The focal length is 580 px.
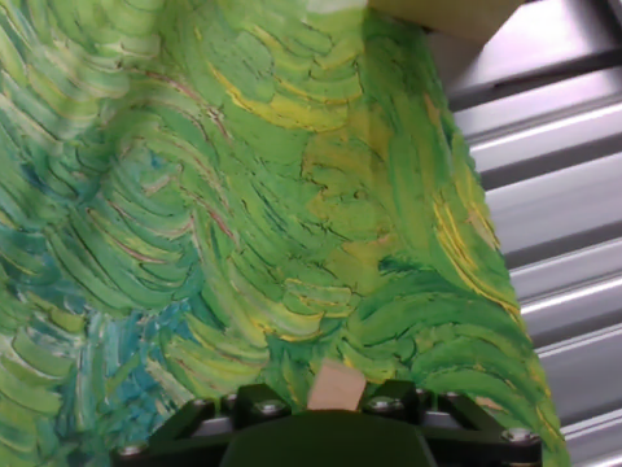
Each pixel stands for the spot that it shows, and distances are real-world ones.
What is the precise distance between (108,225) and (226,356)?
0.263 ft

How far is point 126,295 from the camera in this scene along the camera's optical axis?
27.2 centimetres

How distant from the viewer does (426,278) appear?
272 millimetres

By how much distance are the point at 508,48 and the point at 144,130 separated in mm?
175

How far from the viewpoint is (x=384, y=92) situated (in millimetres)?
274

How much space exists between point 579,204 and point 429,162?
0.074m

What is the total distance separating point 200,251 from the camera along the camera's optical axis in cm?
27.2

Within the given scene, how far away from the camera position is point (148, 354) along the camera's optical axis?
0.890 feet

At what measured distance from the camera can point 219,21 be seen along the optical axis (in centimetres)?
27.3

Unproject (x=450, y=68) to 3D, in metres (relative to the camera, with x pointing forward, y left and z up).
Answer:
(0.275, -0.066, 0.078)

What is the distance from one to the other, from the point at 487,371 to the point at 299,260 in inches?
4.01

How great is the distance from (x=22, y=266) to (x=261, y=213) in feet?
0.357

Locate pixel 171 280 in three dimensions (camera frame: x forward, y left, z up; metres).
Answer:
(0.272, 0.064, -0.022)

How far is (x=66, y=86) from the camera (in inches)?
10.67

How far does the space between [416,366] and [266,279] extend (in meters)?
0.081

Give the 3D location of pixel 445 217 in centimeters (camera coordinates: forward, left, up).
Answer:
(27.3, -6.3, 0.8)

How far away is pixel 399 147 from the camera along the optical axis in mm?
273

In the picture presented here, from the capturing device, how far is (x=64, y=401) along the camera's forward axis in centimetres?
27.1
